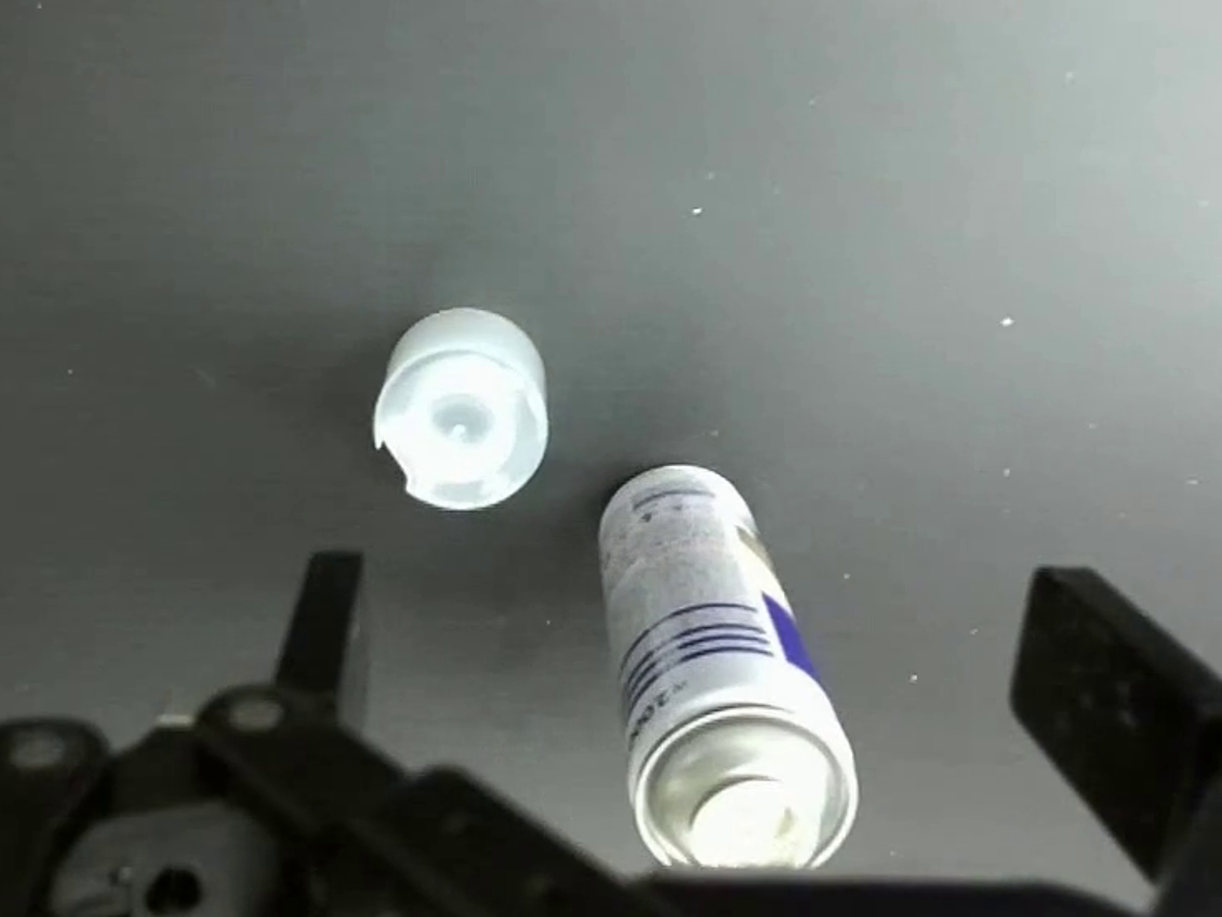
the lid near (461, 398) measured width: 0.058 m
